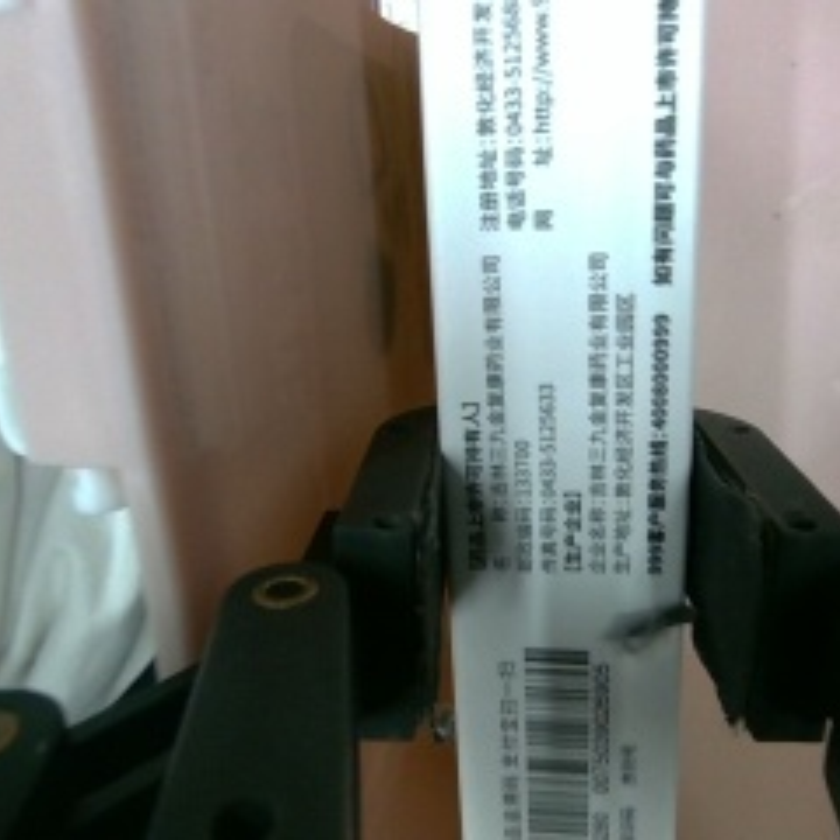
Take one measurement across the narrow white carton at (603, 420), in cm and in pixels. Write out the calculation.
Physical span ~ 2.7 cm
Endpoints: (442, 420), (691, 420)
Apparent span = 691 - 442 = 249 px
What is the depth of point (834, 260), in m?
0.166
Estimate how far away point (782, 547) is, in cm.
7.2
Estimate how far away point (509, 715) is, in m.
0.091
